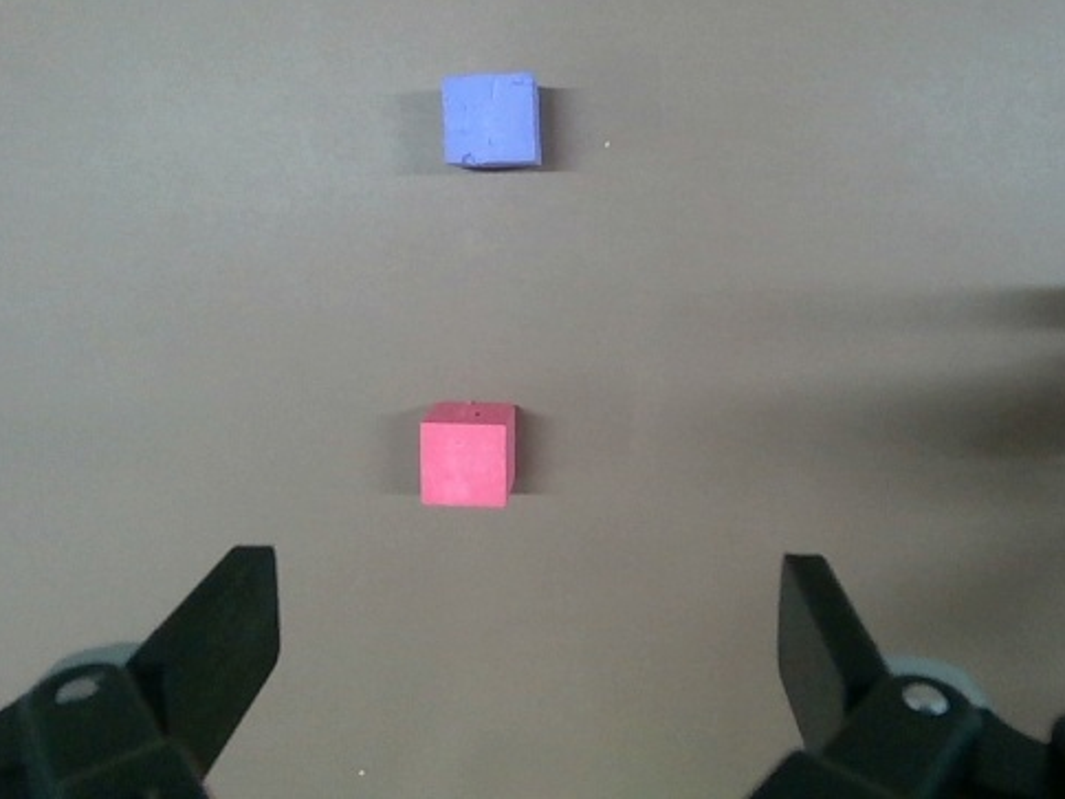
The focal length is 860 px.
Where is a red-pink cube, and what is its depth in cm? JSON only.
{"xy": [467, 436], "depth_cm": 59.0}
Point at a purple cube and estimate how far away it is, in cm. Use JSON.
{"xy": [491, 106], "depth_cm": 56.9}
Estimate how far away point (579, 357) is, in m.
0.642
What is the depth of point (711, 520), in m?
0.652
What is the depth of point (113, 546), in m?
0.662
